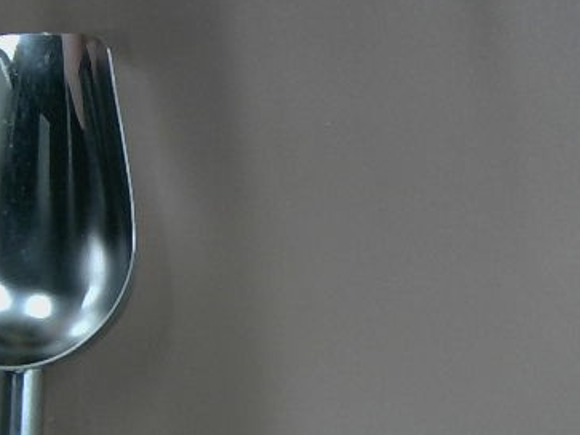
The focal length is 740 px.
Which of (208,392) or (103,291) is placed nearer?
(103,291)

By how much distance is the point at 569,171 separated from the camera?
324mm

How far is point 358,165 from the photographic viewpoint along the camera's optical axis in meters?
0.34

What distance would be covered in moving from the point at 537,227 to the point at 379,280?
7.6 cm

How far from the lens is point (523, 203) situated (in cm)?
32.7

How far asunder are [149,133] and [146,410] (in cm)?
12.9

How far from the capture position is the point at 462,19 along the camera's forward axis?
330mm

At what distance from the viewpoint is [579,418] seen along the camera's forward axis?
1.064 ft

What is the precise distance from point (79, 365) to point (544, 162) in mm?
235

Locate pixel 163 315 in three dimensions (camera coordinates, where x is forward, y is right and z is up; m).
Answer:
(0.349, -0.058, -0.046)

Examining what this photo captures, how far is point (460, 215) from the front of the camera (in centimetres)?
33.1

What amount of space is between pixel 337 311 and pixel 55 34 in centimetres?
17.6

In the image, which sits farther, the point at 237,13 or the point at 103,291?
the point at 237,13

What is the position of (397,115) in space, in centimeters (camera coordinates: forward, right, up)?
(33.4, 4.9, 4.6)

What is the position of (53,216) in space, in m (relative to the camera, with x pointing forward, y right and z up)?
(0.330, -0.101, 0.000)

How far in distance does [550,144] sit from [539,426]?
12.9 cm

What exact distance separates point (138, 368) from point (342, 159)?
13.6cm

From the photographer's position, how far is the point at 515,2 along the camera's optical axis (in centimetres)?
32.7

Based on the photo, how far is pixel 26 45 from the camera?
34.4cm

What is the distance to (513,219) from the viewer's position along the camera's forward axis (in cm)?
32.8

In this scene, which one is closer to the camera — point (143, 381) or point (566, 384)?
point (566, 384)
